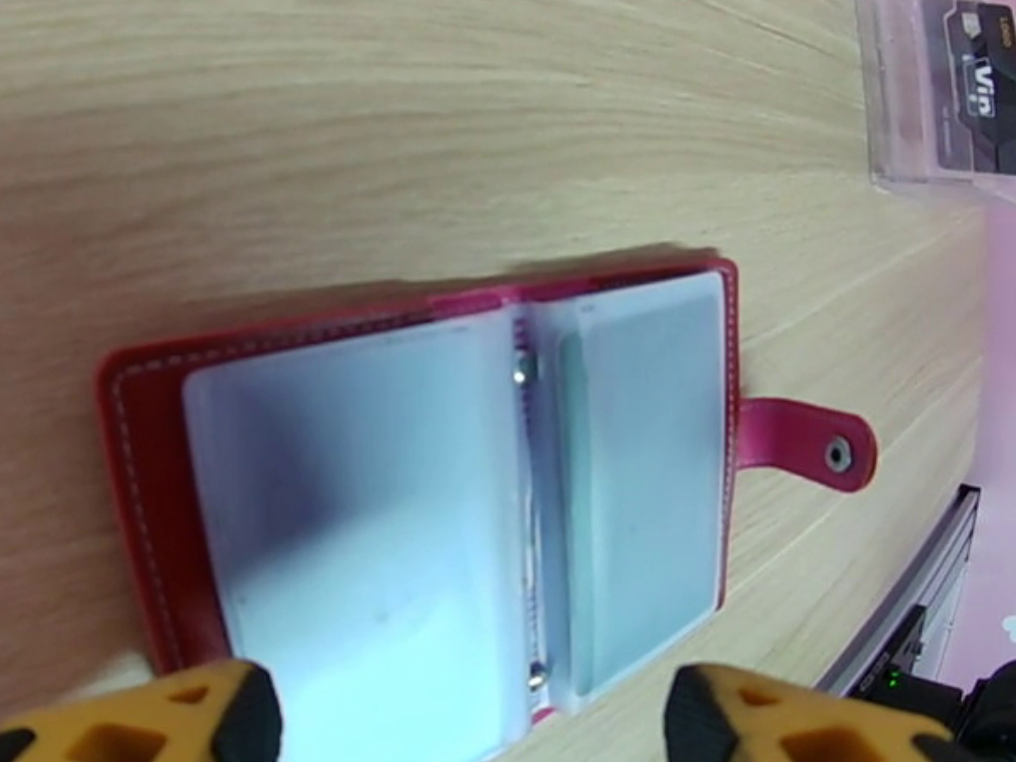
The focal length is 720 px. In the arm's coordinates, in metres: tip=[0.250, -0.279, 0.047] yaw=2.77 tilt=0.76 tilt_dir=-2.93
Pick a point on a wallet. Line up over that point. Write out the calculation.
Wallet: at (445, 507)
Spot straight below the gripper: (361, 624)
Offset right in the image ≈ 0.017 m
Offset up in the image ≈ 0.018 m
Image right, in the arm's axes = (cos(yaw), sin(yaw)) = (cos(2.77), sin(2.77)) = (-0.932, 0.363)
Image up, in the arm's axes = (-sin(yaw), cos(yaw)) = (-0.363, -0.932)
Move = offset right * image right + offset up * image up = 0.017 * (-0.932, 0.363) + 0.018 * (-0.363, -0.932) = (-0.022, -0.011) m
Target = tip + move = (0.250, -0.279) + (-0.022, -0.011) = (0.228, -0.290) m
Length of the move = sqrt((-0.022)^2 + (-0.011)^2) = 0.025 m
Lined up already (within 0.02 m)? 0.025 >= 0.02, so no
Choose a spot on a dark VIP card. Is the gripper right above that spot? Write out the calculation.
Dark VIP card: at (972, 34)
Spot straight below the gripper: (361, 624)
Offset right in the image ≈ 0.297 m
Offset up in the image ≈ 0.185 m
Image right, in the arm's axes = (cos(yaw), sin(yaw)) = (cos(2.77), sin(2.77)) = (-0.932, 0.363)
Image up, in the arm's axes = (-sin(yaw), cos(yaw)) = (-0.363, -0.932)
Move = offset right * image right + offset up * image up = 0.297 * (-0.932, 0.363) + 0.185 * (-0.363, -0.932) = (-0.344, -0.065) m
Target = tip + move = (0.250, -0.279) + (-0.344, -0.065) = (-0.094, -0.344) m
Length of the move = sqrt((-0.344)^2 + (-0.065)^2) = 0.350 m
Lined up (within 0.02 m)? 0.350 >= 0.02, so no
